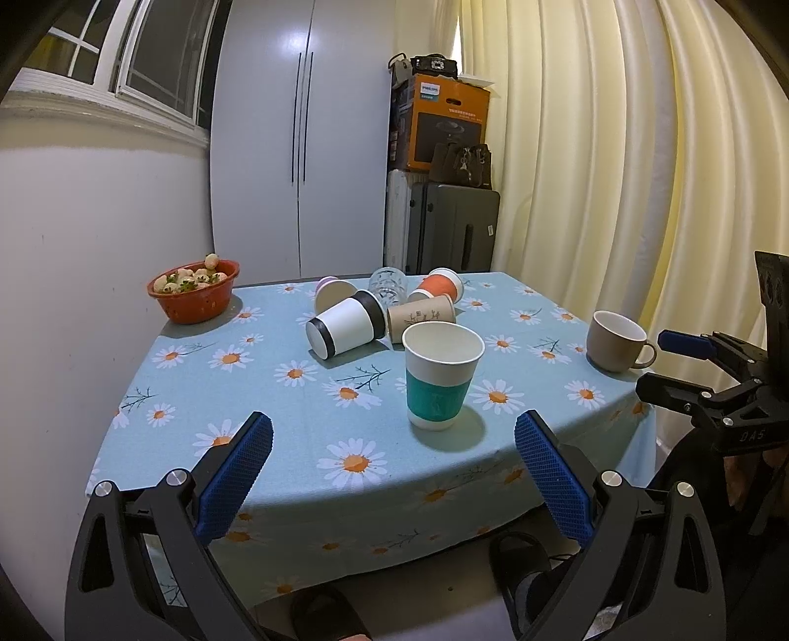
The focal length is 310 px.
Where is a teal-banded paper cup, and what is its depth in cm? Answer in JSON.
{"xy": [442, 352], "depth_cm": 30.3}
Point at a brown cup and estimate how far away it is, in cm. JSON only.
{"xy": [401, 317], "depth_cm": 41.1}
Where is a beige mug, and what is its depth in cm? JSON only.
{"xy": [615, 339], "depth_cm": 35.8}
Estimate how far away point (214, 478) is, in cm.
6.7
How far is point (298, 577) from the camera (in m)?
0.28
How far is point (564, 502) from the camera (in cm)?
6.8
